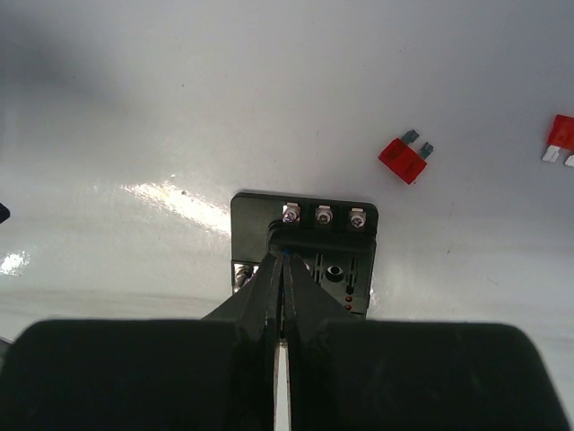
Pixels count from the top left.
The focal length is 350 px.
Looking through the camera, pixel (263,162) is about 16.5cm away.
The range from the camera to pixel (300,282) is 10.5cm.
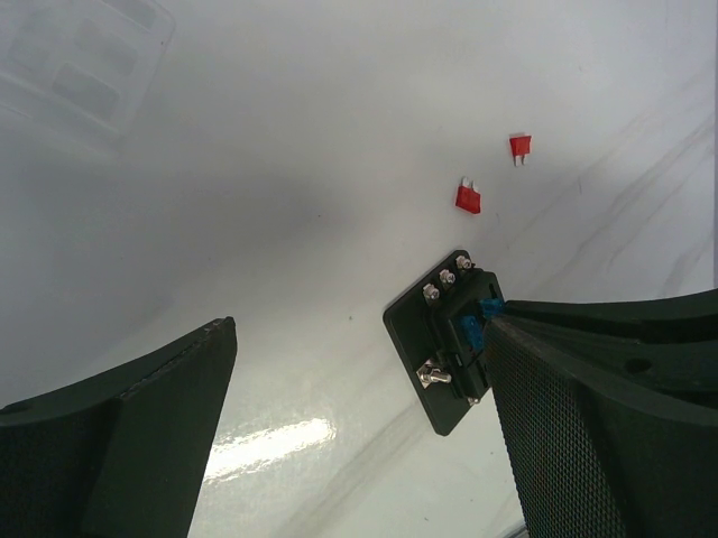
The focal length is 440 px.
Looking through the camera, pixel (180,512) is about 10.7cm away.
The range from the camera to pixel (398,161) is 22.9cm.
